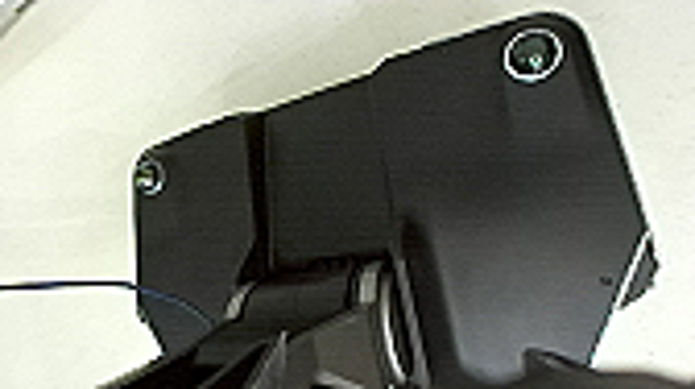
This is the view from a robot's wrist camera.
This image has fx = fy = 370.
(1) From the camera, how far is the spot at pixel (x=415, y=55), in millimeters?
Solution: 434 millimeters
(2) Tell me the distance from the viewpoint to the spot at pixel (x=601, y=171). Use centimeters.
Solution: 36.4 centimeters
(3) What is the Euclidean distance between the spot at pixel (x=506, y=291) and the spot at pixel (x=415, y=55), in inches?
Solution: 10.9 inches
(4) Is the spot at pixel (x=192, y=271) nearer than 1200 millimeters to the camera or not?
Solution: yes
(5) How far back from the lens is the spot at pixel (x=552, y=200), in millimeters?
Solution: 377 millimeters
